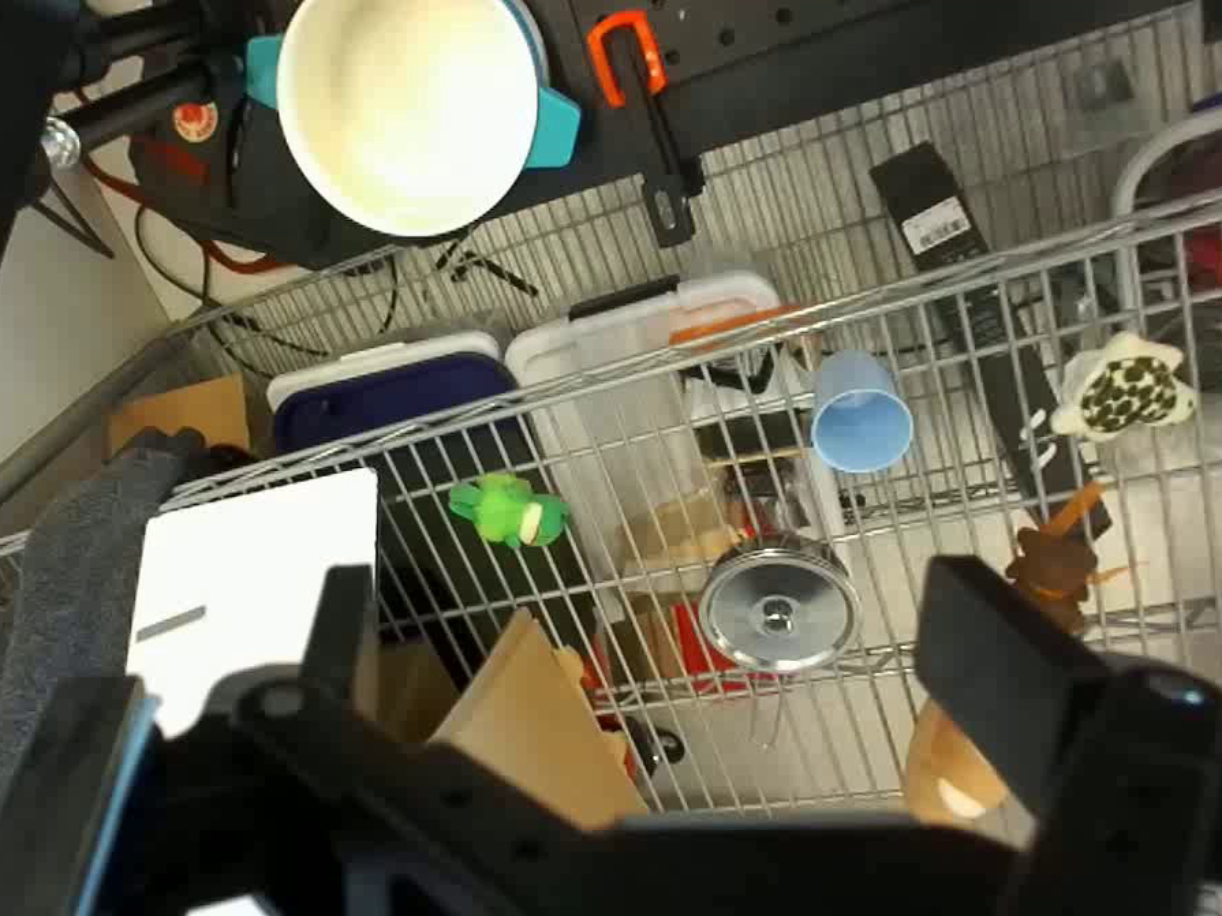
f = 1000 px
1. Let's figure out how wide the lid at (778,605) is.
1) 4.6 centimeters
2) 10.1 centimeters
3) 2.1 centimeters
2
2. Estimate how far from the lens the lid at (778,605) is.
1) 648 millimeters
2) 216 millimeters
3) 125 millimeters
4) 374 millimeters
1
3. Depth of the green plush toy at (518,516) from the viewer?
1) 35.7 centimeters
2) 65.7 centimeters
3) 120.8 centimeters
2
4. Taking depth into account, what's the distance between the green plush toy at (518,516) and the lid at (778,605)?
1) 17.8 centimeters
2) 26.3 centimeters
1
